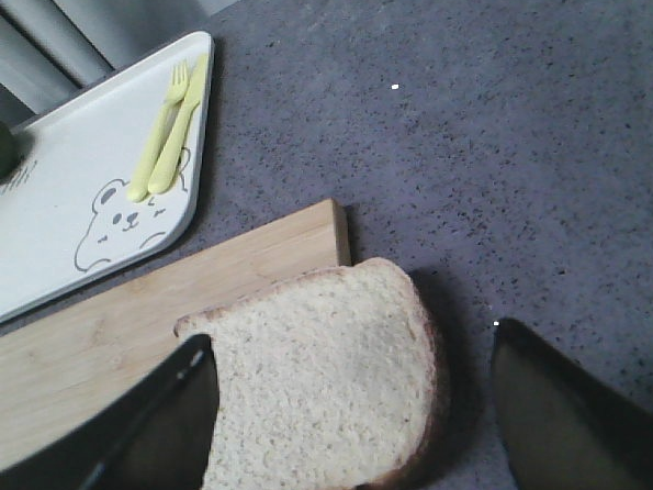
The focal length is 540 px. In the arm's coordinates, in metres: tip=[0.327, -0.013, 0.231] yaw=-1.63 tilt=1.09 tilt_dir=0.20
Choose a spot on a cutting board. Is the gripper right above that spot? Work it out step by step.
Cutting board: at (67, 364)
Going straight down, the gripper lands at: (517, 488)
Gap right in the image ≈ -0.260 m
Gap up in the image ≈ 0.097 m
Image right, in the arm's axes = (cos(yaw), sin(yaw)) = (cos(-1.63), sin(-1.63)) = (-0.059, -0.998)
Image up, in the arm's axes = (-sin(yaw), cos(yaw)) = (0.998, -0.059)
Move = gap right · image right + gap up · image up = -0.260 · (-0.059, -0.998) + 0.097 · (0.998, -0.059) = (0.112, 0.254) m
Goal = tip + move = (0.327, -0.013) + (0.112, 0.254) = (0.439, 0.241) m
Length of the move = √(0.112² + 0.254²) = 0.278 m
Lined up (within 0.02 m)? 0.278 ≥ 0.02, so no
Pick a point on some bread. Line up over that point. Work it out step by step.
Bread: at (335, 391)
Going straight down, the gripper lands at: (517, 488)
Gap right in the image ≈ -0.059 m
Gap up in the image ≈ 0.037 m
Image right, in the arm's axes = (cos(yaw), sin(yaw)) = (cos(-1.63), sin(-1.63)) = (-0.059, -0.998)
Image up, in the arm's axes = (-sin(yaw), cos(yaw)) = (0.998, -0.059)
Move = gap right · image right + gap up · image up = -0.059 · (-0.059, -0.998) + 0.037 · (0.998, -0.059) = (0.040, 0.057) m
Goal = tip + move = (0.327, -0.013) + (0.040, 0.057) = (0.367, 0.044) m
Length of the move = √(0.040² + 0.057²) = 0.070 m
Lined up to begin with (within 0.02 m)? 0.070 ≥ 0.02, so no
